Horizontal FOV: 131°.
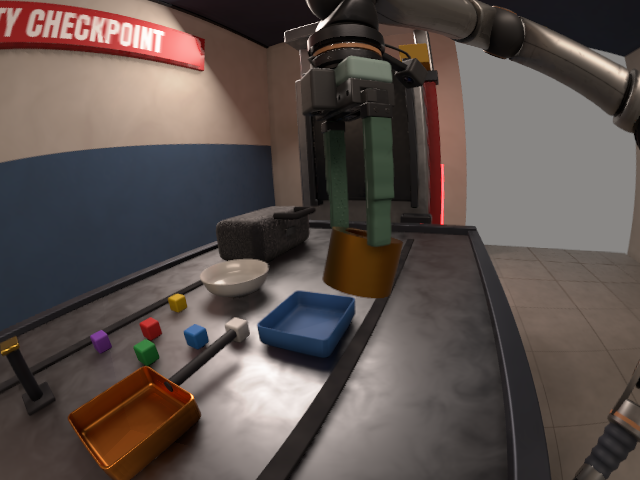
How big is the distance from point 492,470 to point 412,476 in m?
0.08

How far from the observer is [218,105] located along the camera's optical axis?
8.572 feet

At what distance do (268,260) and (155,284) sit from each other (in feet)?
1.09

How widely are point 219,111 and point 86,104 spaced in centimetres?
147.8

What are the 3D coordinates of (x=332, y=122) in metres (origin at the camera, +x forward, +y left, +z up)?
(0.261, -0.012, 0.116)

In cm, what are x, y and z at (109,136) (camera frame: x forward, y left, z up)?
(159.4, 158.7, 78.0)

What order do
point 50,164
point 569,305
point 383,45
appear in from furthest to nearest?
1. point 569,305
2. point 50,164
3. point 383,45

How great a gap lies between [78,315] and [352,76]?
2.398ft

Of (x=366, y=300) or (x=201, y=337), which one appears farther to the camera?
(x=366, y=300)

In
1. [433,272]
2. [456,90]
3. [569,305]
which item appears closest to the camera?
[433,272]

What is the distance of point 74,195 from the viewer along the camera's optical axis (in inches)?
55.15

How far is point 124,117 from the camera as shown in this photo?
1.68 m

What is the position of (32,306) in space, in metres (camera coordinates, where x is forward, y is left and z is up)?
(1.101, 1.884, -0.436)

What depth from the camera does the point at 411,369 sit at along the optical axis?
1.094 ft

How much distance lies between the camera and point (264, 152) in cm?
344.3

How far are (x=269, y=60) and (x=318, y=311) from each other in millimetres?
3811

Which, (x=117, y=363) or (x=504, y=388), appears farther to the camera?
(x=117, y=363)

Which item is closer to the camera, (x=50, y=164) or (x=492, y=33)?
(x=492, y=33)

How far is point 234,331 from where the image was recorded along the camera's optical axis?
38.9 cm

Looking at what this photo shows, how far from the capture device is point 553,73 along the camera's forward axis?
25.1 cm

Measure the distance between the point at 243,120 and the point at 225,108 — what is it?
32.4 cm

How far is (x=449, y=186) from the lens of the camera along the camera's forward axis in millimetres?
2775

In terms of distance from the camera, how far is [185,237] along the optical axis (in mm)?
2410
